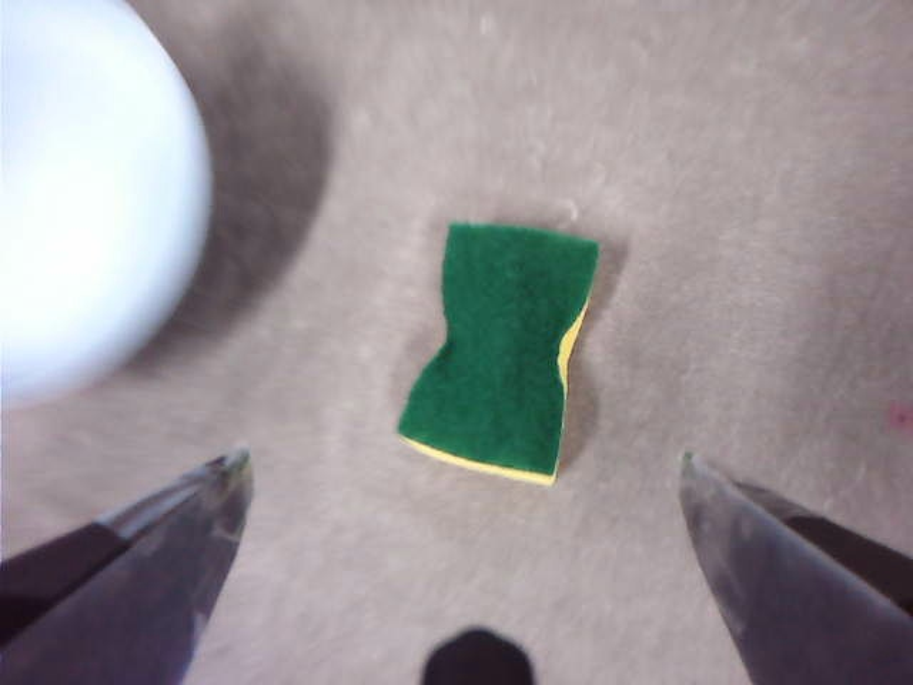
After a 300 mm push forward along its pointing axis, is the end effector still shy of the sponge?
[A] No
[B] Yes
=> A
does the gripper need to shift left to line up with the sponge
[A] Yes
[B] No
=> B
